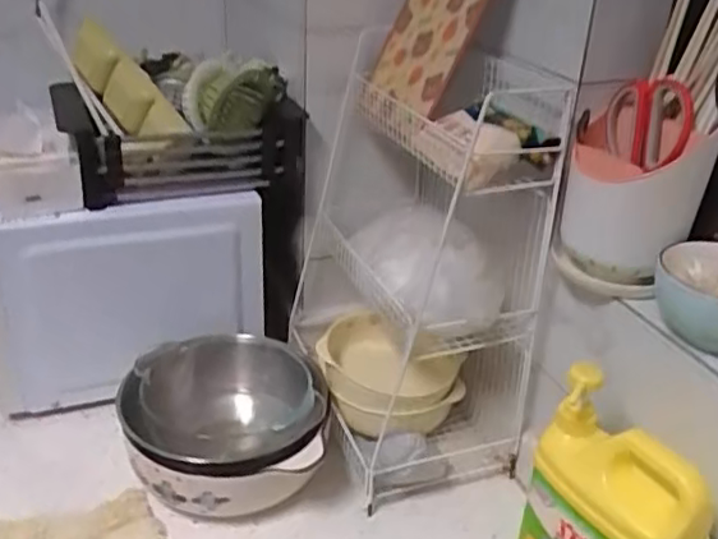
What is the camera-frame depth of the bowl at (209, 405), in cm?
83.9
